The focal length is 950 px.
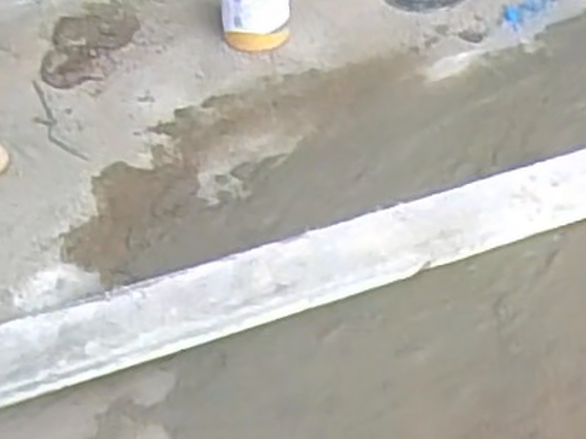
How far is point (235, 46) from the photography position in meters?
0.920

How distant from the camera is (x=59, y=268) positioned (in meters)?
0.743

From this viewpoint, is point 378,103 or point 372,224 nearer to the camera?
point 372,224

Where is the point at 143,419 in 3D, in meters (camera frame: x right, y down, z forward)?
(-0.104, 0.140, 0.662)

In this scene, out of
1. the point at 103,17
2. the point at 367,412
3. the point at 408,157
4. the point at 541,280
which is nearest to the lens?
the point at 367,412

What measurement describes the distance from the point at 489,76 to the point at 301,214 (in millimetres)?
237

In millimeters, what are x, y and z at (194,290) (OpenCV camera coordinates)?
(-71, 51, 687)

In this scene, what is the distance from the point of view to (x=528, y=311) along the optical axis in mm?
717

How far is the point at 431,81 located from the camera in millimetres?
874

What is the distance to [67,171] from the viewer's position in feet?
2.618

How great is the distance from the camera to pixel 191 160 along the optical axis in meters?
0.813

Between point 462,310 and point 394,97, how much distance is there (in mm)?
232

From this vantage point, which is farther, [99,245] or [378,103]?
[378,103]

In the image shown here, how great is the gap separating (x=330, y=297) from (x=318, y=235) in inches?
2.22

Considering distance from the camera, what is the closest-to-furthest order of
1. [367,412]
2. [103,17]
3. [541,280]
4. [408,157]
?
[367,412], [541,280], [408,157], [103,17]

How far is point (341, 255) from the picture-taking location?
0.711 metres

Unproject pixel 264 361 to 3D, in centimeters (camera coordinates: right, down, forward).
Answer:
(-2.1, 10.3, 69.2)

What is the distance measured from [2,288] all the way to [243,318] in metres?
0.197

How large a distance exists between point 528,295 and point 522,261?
1.62 inches

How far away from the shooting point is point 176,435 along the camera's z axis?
0.653 m

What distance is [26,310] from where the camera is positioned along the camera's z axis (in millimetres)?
721

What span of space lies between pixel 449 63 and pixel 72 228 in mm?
380

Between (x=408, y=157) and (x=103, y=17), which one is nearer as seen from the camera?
(x=408, y=157)
